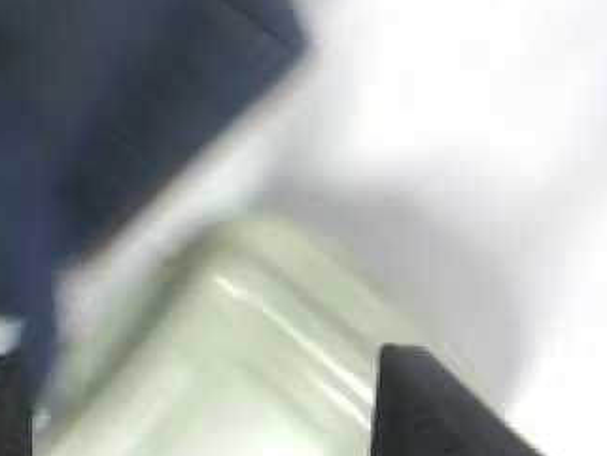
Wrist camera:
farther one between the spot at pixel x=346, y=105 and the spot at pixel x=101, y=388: the spot at pixel x=346, y=105
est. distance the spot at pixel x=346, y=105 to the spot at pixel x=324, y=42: 0.9 inches
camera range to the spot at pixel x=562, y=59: 12.2 inches
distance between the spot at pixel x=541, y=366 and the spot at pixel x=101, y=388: 5.4 inches
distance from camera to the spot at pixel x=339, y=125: 12.6 inches
